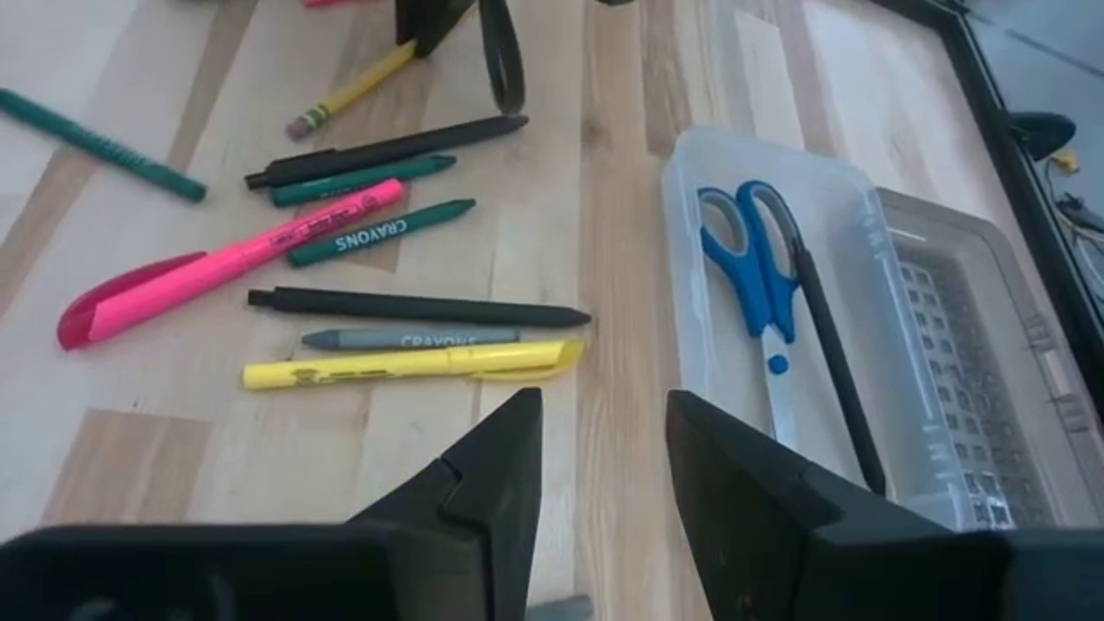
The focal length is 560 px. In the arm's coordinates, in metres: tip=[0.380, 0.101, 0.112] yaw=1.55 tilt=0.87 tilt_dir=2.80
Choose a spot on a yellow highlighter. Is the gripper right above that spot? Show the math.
Yellow highlighter: pixel (514, 361)
Going straight down, the gripper lands at: (463, 496)
Error right in the image ≈ 0.016 m
Error up in the image ≈ 0.056 m
Image right, in the arm's axes = (cos(yaw), sin(yaw)) = (cos(1.55), sin(1.55)) = (0.021, 1.000)
Image up, in the arm's axes = (-sin(yaw), cos(yaw)) = (-1.000, 0.021)
Move = error right * image right + error up * image up = 0.016 * (0.021, 1.000) + 0.056 * (-1.000, 0.021) = (-0.056, 0.017) m
New position = tip + move = (0.380, 0.101) + (-0.056, 0.017) = (0.324, 0.118) m
Distance to move = sqrt((-0.056)^2 + 0.017^2) = 0.059 m
Lined up (within 0.02 m)? 0.059 >= 0.02, so no
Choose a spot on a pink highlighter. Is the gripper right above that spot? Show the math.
Pink highlighter: pixel (140, 294)
Going straight down, the gripper lands at: (463, 496)
Error right in the image ≈ -0.123 m
Error up in the image ≈ 0.061 m
Image right, in the arm's axes = (cos(yaw), sin(yaw)) = (cos(1.55), sin(1.55)) = (0.021, 1.000)
Image up, in the arm's axes = (-sin(yaw), cos(yaw)) = (-1.000, 0.021)
Move = error right * image right + error up * image up = -0.123 * (0.021, 1.000) + 0.061 * (-1.000, 0.021) = (-0.064, -0.122) m
New position = tip + move = (0.380, 0.101) + (-0.064, -0.122) = (0.316, -0.021) m
Distance to move = sqrt((-0.064)^2 + (-0.122)^2) = 0.138 m
Lined up (within 0.02 m)? 0.138 >= 0.02, so no
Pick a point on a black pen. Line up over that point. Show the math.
Black pen: pixel (307, 166)
Going straight down, the gripper lands at: (463, 496)
Error right in the image ≈ -0.081 m
Error up in the image ≈ 0.134 m
Image right, in the arm's axes = (cos(yaw), sin(yaw)) = (cos(1.55), sin(1.55)) = (0.021, 1.000)
Image up, in the arm's axes = (-sin(yaw), cos(yaw)) = (-1.000, 0.021)
Move = error right * image right + error up * image up = -0.081 * (0.021, 1.000) + 0.134 * (-1.000, 0.021) = (-0.136, -0.078) m
New position = tip + move = (0.380, 0.101) + (-0.136, -0.078) = (0.244, 0.023) m
Distance to move = sqrt((-0.136)^2 + (-0.078)^2) = 0.157 m
Already lined up (within 0.02 m)? 0.157 >= 0.02, so no
